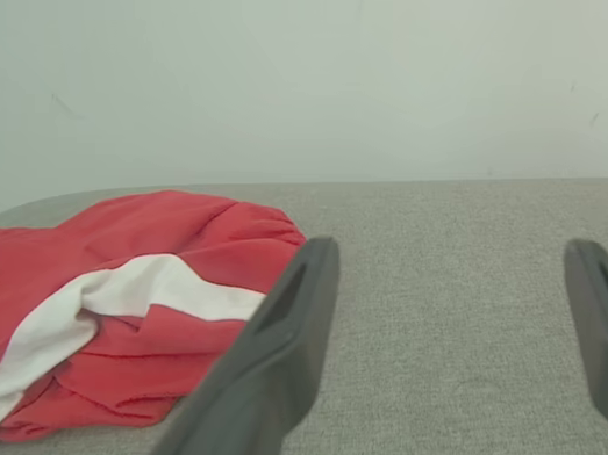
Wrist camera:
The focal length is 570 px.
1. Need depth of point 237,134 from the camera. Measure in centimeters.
65.3 cm.
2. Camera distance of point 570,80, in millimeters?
582 mm.
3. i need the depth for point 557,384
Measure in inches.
9.7 in.
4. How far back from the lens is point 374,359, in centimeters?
27.9 cm.
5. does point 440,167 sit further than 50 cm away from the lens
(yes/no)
Yes.
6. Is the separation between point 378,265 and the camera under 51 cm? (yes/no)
Yes.
